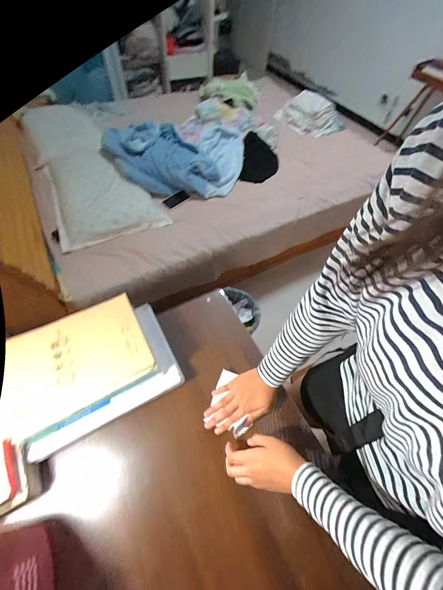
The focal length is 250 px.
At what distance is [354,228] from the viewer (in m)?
0.306

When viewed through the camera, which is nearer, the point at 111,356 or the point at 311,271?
the point at 111,356

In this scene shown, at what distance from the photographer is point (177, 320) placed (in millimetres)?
649

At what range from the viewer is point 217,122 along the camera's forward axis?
5.586 feet

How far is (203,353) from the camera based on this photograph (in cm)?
60.9

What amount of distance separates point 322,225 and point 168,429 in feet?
4.683

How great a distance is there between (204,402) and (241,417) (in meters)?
0.104

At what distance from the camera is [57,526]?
0.426m

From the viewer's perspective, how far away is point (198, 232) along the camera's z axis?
1.213 metres

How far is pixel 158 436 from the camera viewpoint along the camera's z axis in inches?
21.23

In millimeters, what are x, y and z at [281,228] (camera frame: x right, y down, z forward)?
(325, -361, 1349)

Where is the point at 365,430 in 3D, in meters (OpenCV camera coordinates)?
(0.226, 0.213, 0.391)

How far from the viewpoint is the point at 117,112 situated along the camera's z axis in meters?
1.890

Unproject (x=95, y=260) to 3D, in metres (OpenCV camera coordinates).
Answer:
(-0.549, -0.150, 1.087)

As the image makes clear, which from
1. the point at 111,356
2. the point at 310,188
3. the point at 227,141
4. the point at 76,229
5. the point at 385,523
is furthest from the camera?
the point at 227,141

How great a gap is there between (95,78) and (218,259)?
1442 millimetres

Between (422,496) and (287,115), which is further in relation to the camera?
(287,115)

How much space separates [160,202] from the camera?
1326mm

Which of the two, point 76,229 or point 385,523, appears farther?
point 76,229

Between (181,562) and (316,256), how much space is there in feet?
5.426

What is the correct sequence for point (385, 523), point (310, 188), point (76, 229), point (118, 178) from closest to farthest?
1. point (385, 523)
2. point (76, 229)
3. point (118, 178)
4. point (310, 188)

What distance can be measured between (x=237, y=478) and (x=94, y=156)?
5.130 feet

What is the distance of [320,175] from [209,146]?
2.360ft
